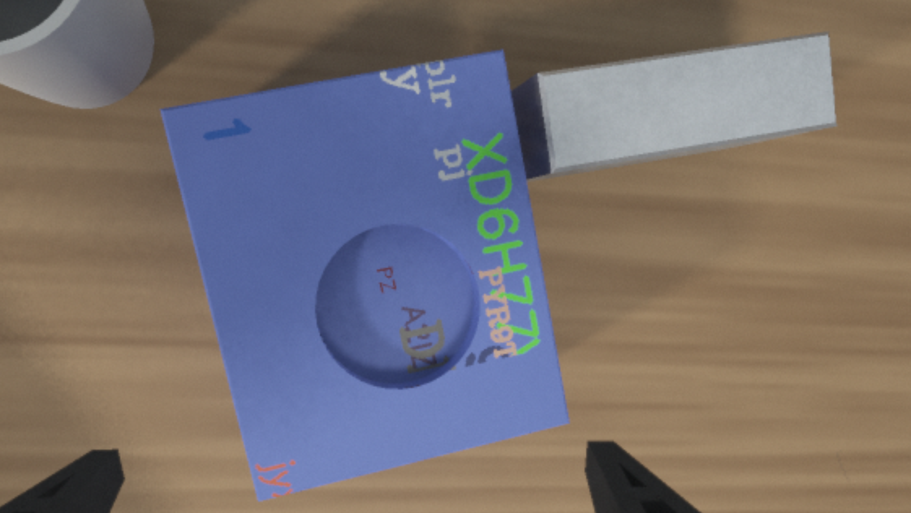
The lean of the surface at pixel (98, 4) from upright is 0 deg.
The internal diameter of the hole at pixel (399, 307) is 3.0 cm.
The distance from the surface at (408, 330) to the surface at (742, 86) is 7.8 cm.
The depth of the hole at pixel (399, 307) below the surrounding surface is 0.6 cm.
